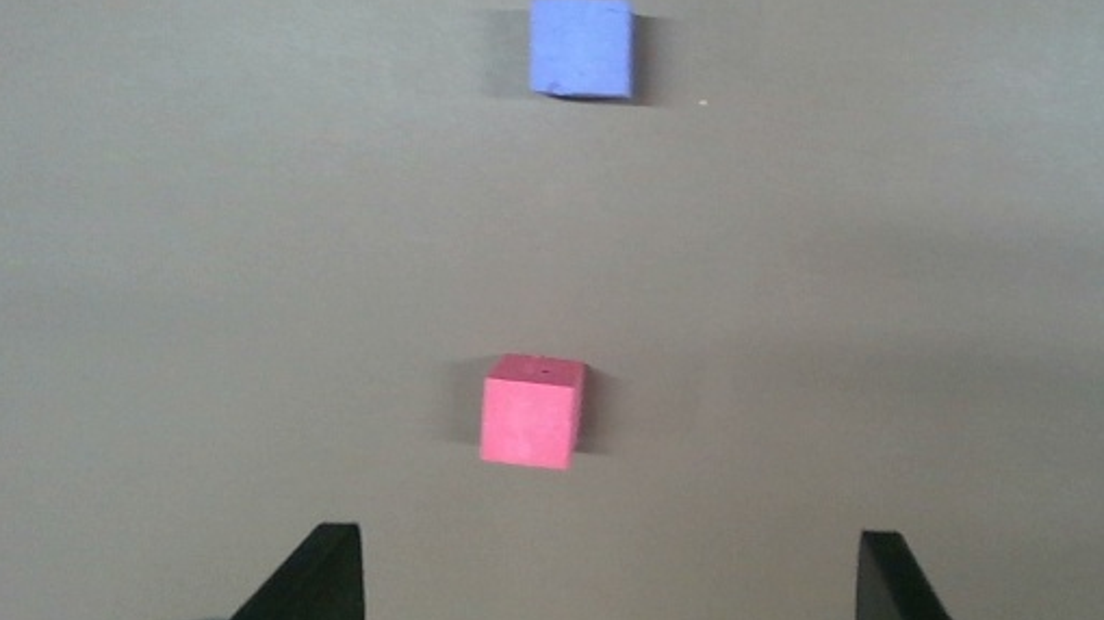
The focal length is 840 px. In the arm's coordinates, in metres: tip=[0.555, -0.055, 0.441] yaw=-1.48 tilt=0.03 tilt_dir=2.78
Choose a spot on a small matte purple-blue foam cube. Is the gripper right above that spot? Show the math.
Small matte purple-blue foam cube: at (582, 35)
Spot straight below the gripper: (658, 276)
Offset right in the picture ≈ -0.043 m
Offset up in the picture ≈ 0.161 m
Picture right, in the arm's axes = (cos(yaw), sin(yaw)) = (cos(-1.48), sin(-1.48)) = (0.091, -0.996)
Picture up, in the arm's axes = (-sin(yaw), cos(yaw)) = (0.996, 0.091)
Move = offset right × picture right + offset up × picture up = -0.043 × (0.091, -0.996) + 0.161 × (0.996, 0.091) = (0.156, 0.057) m
Target = tip + move = (0.555, -0.055) + (0.156, 0.057) = (0.711, 0.002) m
Length of the move = √(0.156² + 0.057²) = 0.166 m
Lined up (within 0.02 m)? 0.166 ≥ 0.02, so no
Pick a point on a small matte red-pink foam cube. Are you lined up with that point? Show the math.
Small matte red-pink foam cube: at (534, 393)
Spot straight below the gripper: (658, 276)
Offset right in the picture ≈ -0.084 m
Offset up in the picture ≈ -0.071 m
Picture right, in the arm's axes = (cos(yaw), sin(yaw)) = (cos(-1.48), sin(-1.48)) = (0.091, -0.996)
Picture up, in the arm's axes = (-sin(yaw), cos(yaw)) = (0.996, 0.091)
Move = offset right × picture right + offset up × picture up = -0.084 × (0.091, -0.996) + (-0.071) × (0.996, 0.091) = (-0.078, 0.077) m
Target = tip + move = (0.555, -0.055) + (-0.078, 0.077) = (0.477, 0.022) m
Length of the move = √((-0.078)² + 0.077²) = 0.110 m
Lined up (within 0.02 m)? 0.110 ≥ 0.02, so no
